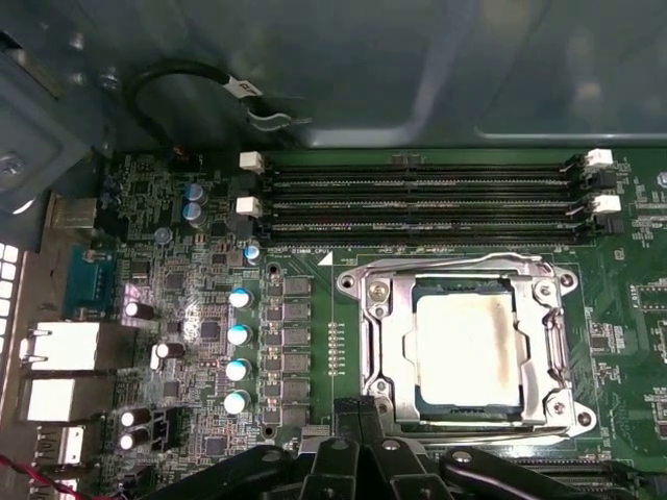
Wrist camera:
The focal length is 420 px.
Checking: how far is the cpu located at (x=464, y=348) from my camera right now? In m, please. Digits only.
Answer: 0.163
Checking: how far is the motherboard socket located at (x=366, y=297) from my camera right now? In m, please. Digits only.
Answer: 0.172
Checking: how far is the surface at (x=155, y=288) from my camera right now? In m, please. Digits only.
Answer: 0.179
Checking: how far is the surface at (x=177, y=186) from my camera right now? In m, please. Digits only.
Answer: 0.189
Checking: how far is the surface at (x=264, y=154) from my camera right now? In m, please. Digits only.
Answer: 0.192
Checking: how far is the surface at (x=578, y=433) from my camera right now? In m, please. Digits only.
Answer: 0.162
